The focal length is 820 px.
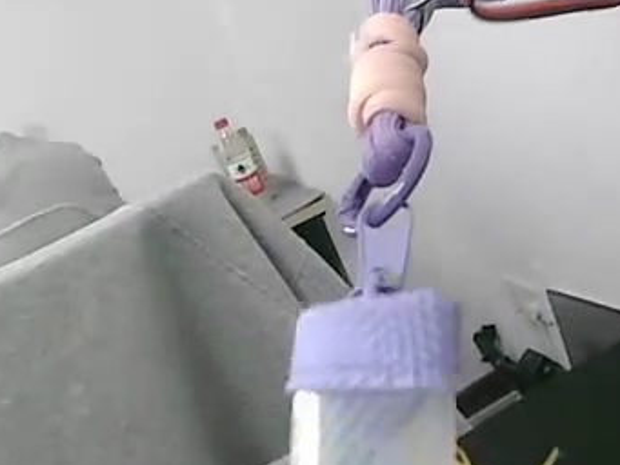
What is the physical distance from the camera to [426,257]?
6.424 feet

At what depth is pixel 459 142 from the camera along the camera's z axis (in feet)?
6.543

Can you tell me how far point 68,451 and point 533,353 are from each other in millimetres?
1512

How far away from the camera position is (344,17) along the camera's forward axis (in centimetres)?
189.6

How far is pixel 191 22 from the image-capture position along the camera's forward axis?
6.349 ft

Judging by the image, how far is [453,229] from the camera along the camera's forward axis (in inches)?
76.31

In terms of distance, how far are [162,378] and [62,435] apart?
9.5 centimetres

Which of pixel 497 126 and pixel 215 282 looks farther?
pixel 497 126

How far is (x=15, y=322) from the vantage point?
0.658 metres

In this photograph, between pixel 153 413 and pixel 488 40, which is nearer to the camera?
pixel 153 413

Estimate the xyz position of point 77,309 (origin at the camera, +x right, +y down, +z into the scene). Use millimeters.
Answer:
(-178, 59, 664)

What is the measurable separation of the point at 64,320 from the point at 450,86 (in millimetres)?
1460

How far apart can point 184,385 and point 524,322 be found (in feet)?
4.779

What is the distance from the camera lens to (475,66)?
6.314 ft

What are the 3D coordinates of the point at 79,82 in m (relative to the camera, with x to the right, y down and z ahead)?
(-0.525, -0.344, 1.951)

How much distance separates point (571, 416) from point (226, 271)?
29.8 centimetres

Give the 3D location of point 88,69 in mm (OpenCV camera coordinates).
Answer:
(-504, -373, 1946)

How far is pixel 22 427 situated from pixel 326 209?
1.109 metres

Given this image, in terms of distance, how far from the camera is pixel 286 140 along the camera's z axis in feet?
6.479

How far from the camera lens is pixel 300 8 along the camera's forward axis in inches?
75.20
